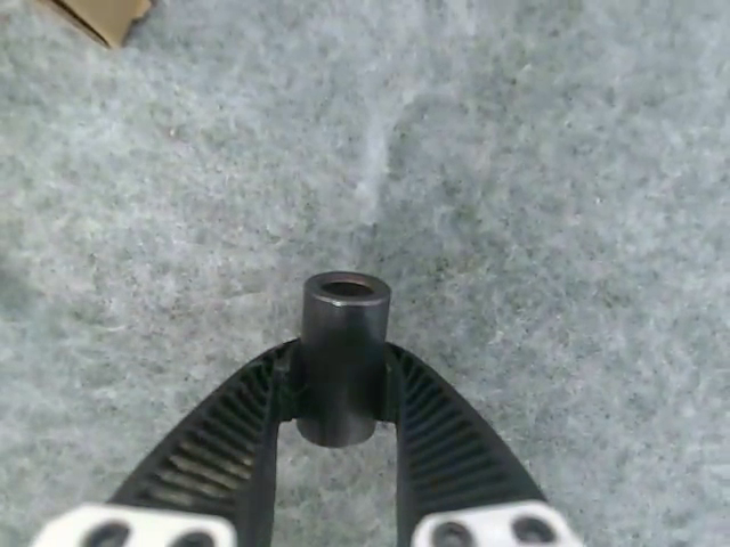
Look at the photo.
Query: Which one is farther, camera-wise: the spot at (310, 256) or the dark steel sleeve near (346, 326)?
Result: The more distant is the spot at (310, 256).
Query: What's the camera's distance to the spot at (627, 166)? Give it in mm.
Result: 145 mm from the camera.
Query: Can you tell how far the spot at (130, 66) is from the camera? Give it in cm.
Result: 13.4 cm, roughly.
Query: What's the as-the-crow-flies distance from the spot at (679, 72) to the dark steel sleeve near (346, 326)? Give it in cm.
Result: Estimated: 11.9 cm.
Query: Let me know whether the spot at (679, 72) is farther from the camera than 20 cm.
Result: no
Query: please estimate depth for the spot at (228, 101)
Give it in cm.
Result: It's roughly 13.6 cm from the lens.
